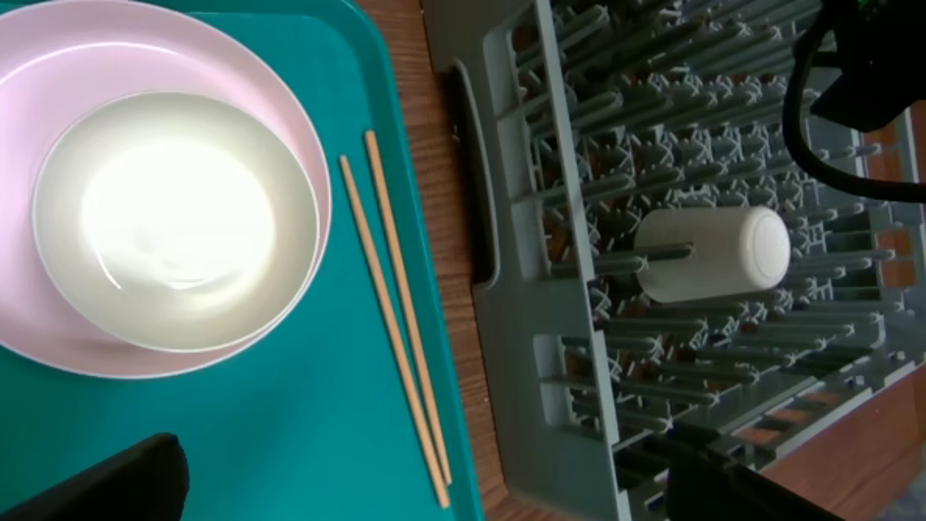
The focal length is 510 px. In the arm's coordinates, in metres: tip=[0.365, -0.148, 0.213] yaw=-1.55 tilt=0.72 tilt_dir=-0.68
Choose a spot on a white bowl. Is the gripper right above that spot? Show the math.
White bowl: at (175, 220)
Spot straight below the gripper: (237, 365)
Error right in the picture ~ -0.035 m
Error up in the picture ~ 0.077 m
Picture right, in the arm's axes = (cos(yaw), sin(yaw)) = (cos(-1.55), sin(-1.55)) = (0.021, -1.000)
Picture up, in the arm's axes = (-sin(yaw), cos(yaw)) = (1.000, 0.021)
Move = error right * picture right + error up * picture up = -0.035 * (0.021, -1.000) + 0.077 * (1.000, 0.021) = (0.076, 0.037) m
New position = tip + move = (0.365, -0.148) + (0.076, 0.037) = (0.441, -0.111) m
Length of the move = sqrt(0.076**2 + 0.037**2) = 0.085 m
Lined up (within 0.02 m)? 0.085 >= 0.02, so no
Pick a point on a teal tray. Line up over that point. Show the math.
Teal tray: at (290, 423)
Spot straight below the gripper: (237, 365)
Error right in the picture ~ 0.030 m
Error up in the picture ~ -0.035 m
Picture right, in the arm's axes = (cos(yaw), sin(yaw)) = (cos(-1.55), sin(-1.55)) = (0.021, -1.000)
Picture up, in the arm's axes = (-sin(yaw), cos(yaw)) = (1.000, 0.021)
Move = error right * picture right + error up * picture up = 0.030 * (0.021, -1.000) + (-0.035) * (1.000, 0.021) = (-0.034, -0.031) m
New position = tip + move = (0.365, -0.148) + (-0.034, -0.031) = (0.331, -0.179) m
Length of the move = sqrt((-0.034)**2 + (-0.031)**2) = 0.046 m
Lined up before moving (within 0.02 m)? 0.046 >= 0.02, so no
